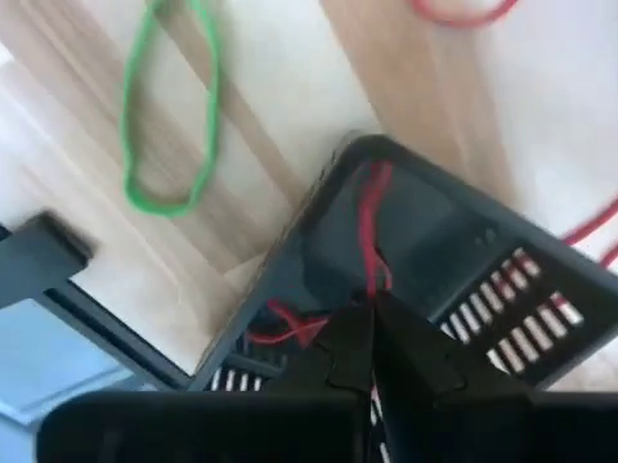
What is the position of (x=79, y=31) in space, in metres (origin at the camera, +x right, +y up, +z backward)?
(-0.068, 0.059, -0.128)

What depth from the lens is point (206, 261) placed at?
6.96 inches

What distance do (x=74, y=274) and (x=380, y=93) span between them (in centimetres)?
13.6

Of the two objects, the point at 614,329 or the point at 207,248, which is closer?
the point at 614,329

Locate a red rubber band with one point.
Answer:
(371, 225)

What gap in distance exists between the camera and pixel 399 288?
18.5 centimetres

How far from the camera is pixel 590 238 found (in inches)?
6.93

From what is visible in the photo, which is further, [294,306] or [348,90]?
[294,306]

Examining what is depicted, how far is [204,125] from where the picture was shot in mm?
144

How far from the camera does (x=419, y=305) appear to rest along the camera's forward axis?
0.628 ft

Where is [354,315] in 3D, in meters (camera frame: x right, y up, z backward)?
(0.010, -0.018, -0.087)

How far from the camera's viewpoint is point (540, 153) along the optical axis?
0.502 feet

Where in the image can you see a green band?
(169,116)

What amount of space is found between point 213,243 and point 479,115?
0.112 metres

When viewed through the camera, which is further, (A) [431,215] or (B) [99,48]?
(A) [431,215]

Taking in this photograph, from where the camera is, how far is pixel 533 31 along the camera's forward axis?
129 mm

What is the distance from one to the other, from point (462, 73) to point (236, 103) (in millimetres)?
76

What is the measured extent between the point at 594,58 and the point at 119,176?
0.169 m

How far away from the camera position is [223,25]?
0.418ft
